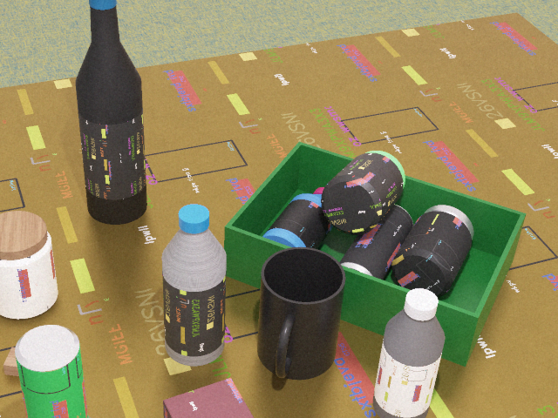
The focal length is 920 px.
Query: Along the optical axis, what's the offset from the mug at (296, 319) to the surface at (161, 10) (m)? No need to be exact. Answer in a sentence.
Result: Subtracting the depth of the mug at (296, 319) from that of the surface at (161, 10) gives 2.7 m.
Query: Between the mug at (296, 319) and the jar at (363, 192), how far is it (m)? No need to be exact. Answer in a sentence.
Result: The distance from the jar at (363, 192) to the mug at (296, 319) is 0.2 m.
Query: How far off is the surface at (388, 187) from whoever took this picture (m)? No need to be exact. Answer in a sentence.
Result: Seen from the camera, the surface at (388, 187) lies at a depth of 1.1 m.
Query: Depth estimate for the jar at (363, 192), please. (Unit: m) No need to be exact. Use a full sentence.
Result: The distance between the camera and the jar at (363, 192) comes out to 1.0 m.
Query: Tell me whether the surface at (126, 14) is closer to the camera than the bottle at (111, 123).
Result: no
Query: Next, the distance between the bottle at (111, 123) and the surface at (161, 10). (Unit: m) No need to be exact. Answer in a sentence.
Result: Going straight from the bottle at (111, 123) to the surface at (161, 10) covers 2.7 m.
